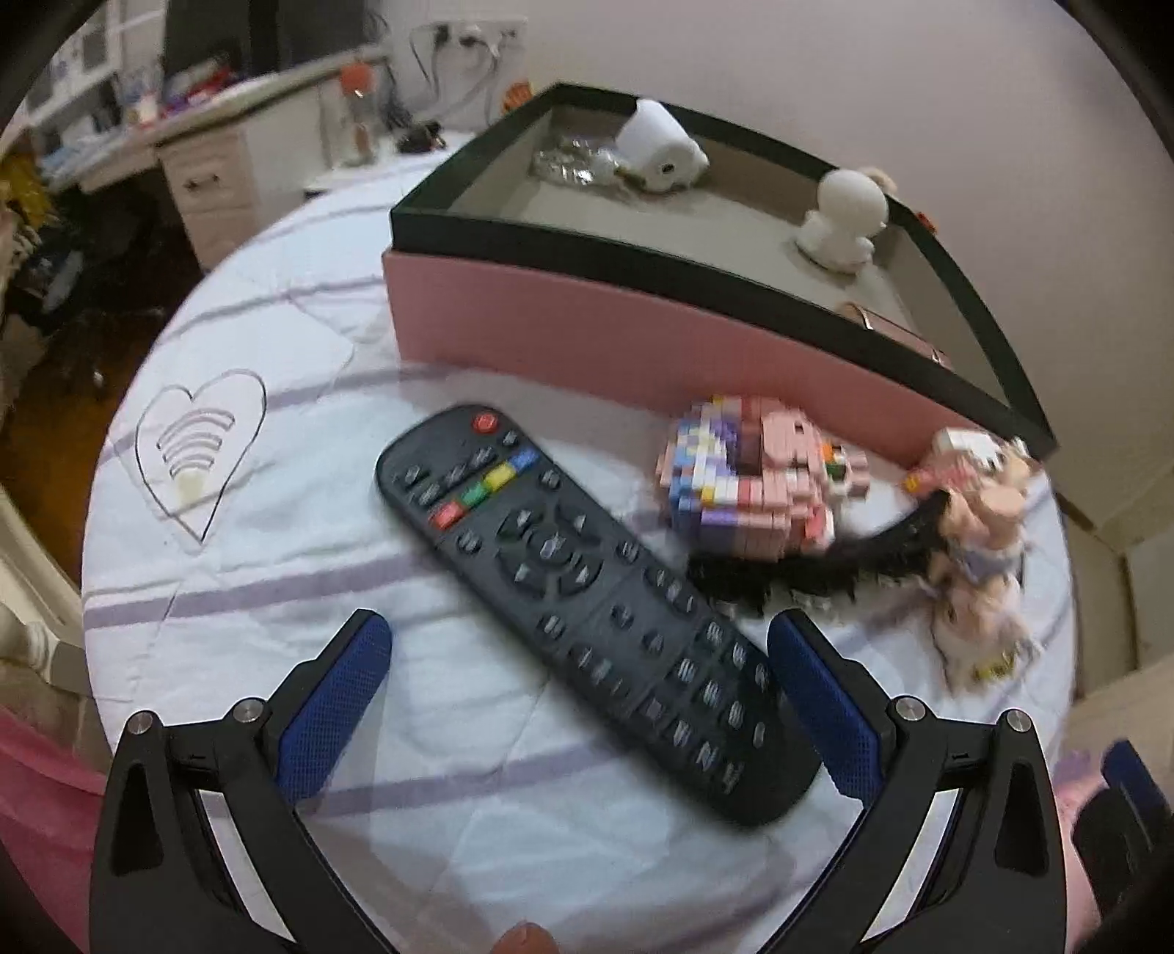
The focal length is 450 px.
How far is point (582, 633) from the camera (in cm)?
10.4
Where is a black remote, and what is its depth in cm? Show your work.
Position in the image: (621, 624)
Endpoints: (551, 668), (654, 556)
Size in pixels = sqrt((654 - 551)**2 + (668 - 556)**2) = 152 px
Real size ~ 3.7 cm
Distance = focal length * real size / size in pixels = 450 * 3.7 / 152 = 11.0 cm
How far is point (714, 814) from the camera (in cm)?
9.1
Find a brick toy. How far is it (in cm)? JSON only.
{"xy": [752, 481], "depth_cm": 11.2}
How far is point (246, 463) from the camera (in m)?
0.118
